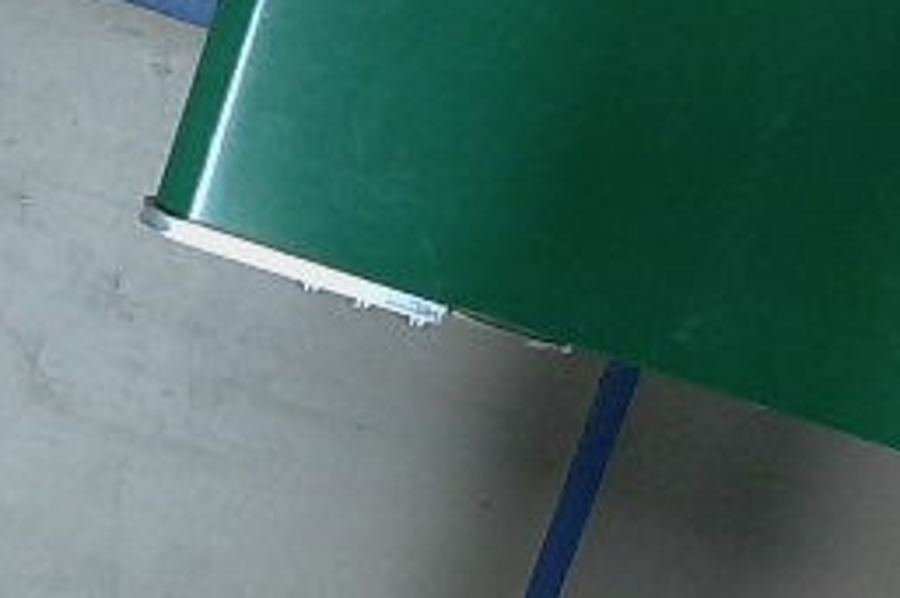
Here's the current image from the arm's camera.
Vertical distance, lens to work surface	0.473 meters
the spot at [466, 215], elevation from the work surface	0.072 meters
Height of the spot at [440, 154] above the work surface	0.072 meters
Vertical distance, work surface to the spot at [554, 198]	0.072 meters
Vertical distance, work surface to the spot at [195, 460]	0.000 meters
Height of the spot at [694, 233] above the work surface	0.072 meters
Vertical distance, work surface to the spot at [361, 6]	0.071 meters
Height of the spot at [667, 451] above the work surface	0.000 meters
